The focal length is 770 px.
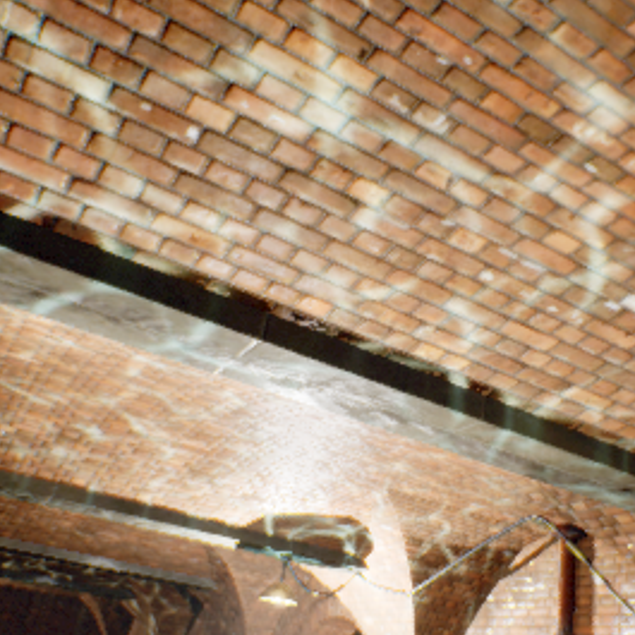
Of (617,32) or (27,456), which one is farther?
(27,456)

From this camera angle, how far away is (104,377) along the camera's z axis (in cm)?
571

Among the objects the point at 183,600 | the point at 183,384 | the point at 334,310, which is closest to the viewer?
the point at 334,310

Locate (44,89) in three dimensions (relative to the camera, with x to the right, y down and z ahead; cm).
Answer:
(-87, -73, 267)

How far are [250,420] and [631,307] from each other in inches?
136

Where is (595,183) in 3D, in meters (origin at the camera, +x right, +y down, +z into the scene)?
(1.03, -0.48, 2.72)

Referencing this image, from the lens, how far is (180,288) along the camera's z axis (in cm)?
335

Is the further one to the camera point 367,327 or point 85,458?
point 85,458

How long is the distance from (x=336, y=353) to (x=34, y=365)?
2986 mm

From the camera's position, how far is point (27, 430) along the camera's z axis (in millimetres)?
6857

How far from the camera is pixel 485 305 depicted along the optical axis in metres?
3.35

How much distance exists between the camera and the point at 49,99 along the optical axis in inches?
106

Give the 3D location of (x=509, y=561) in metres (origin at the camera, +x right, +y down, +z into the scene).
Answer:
(2.17, 2.75, 8.25)

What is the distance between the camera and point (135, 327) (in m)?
3.55

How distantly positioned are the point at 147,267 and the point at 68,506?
5.39 metres

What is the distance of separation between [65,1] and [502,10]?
4.18 feet

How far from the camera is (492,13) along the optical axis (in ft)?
7.30

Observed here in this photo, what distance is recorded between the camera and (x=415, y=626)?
8.46 metres

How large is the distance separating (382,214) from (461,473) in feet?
12.6

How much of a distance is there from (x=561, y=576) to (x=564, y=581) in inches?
2.0

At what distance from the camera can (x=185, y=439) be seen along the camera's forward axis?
675 cm

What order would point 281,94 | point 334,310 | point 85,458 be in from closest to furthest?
point 281,94 < point 334,310 < point 85,458

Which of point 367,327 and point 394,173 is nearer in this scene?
point 394,173
